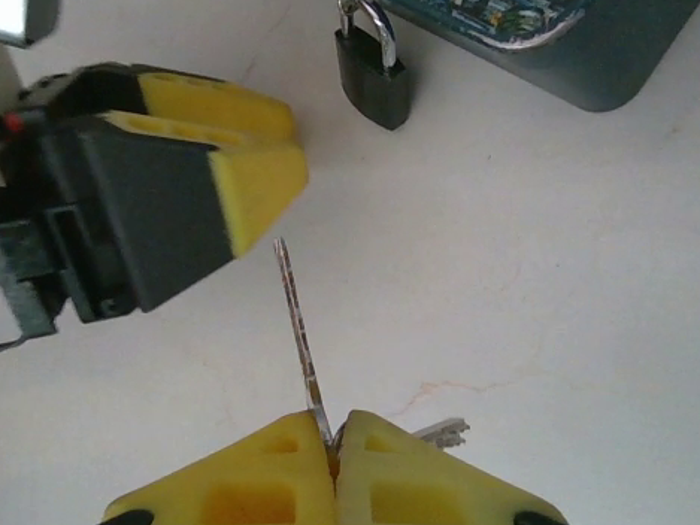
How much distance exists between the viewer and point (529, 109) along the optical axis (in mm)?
198

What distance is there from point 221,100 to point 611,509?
197 millimetres

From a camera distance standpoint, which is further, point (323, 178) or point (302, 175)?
point (323, 178)

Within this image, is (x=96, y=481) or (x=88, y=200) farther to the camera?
(x=96, y=481)

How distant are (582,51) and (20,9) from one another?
0.487 ft

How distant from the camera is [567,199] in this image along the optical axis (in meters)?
0.19

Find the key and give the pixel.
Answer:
(299,340)

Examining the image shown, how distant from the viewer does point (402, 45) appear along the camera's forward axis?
8.88 inches

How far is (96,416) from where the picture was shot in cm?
34.2

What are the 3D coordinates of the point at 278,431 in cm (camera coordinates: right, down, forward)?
(-1.0, 2.4, 8.5)

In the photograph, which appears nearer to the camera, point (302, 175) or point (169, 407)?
point (302, 175)

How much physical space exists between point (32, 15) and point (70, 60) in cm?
23.5

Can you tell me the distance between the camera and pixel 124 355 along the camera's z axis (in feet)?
1.07

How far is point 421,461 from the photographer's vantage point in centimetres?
7.7

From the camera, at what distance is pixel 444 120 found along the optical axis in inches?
8.49

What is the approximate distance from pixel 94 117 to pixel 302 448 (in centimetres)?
12.8

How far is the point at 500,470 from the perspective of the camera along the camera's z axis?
204 millimetres

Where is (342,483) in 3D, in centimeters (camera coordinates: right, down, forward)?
(-0.1, 2.6, 7.1)
